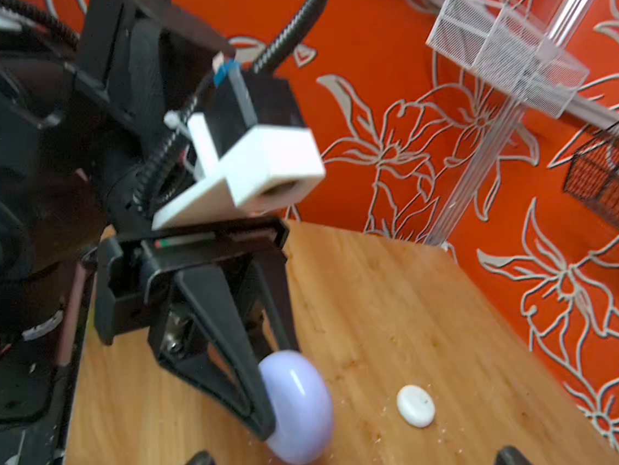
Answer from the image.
Q: distance camera the surface at (361,60)
(in cm)
A: 65.7 cm.
Q: Is the surface at (511,93) nearer the camera than the surface at (395,445), or is it the reverse?
A: The surface at (395,445).
Q: what is distance of the surface at (186,48) to the camera
(in cm)
A: 21.0 cm.
